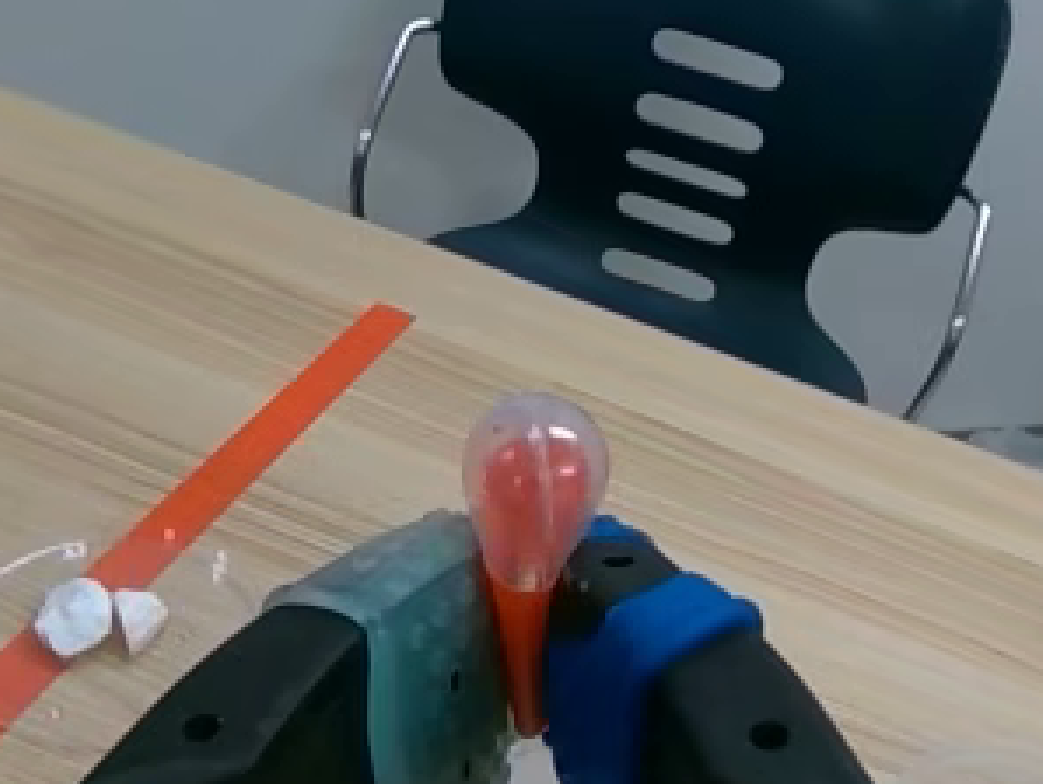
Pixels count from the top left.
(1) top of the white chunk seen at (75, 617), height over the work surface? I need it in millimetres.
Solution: approximately 17 mm
